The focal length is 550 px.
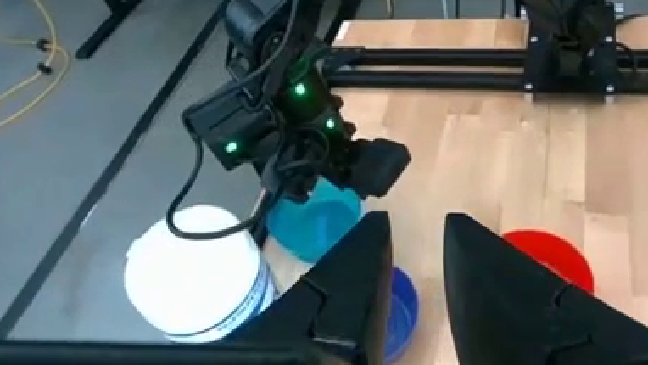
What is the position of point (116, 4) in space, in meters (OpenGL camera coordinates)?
(-1.074, 0.928, -2.856)

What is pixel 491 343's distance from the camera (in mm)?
77

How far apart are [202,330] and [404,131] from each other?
1.472ft

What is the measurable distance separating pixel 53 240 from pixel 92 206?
0.164m

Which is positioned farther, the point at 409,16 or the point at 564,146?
the point at 409,16

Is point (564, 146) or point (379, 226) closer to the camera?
point (379, 226)

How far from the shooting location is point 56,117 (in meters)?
2.420

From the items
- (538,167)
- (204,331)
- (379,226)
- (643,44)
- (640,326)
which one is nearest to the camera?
(640,326)

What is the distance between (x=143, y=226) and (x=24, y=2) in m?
2.144

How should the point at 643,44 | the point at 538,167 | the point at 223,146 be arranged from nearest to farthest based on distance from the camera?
the point at 223,146 < the point at 538,167 < the point at 643,44

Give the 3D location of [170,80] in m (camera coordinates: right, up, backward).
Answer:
(-0.659, 0.444, -2.396)

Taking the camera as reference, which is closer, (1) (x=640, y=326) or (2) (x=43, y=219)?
(1) (x=640, y=326)

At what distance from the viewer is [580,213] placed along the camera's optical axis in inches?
24.26

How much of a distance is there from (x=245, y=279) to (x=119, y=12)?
109.73 inches

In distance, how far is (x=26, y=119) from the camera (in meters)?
2.463

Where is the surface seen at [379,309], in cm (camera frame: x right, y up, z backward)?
(0.8, -1.7, -7.5)

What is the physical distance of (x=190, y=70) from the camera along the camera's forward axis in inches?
95.23

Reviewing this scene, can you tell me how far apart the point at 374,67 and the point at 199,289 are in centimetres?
53.3

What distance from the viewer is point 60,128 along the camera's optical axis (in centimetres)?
235.8

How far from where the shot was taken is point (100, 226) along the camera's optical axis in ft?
6.363

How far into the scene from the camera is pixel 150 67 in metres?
2.508

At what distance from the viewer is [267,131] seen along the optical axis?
1.655 ft

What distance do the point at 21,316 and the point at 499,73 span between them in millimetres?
1645
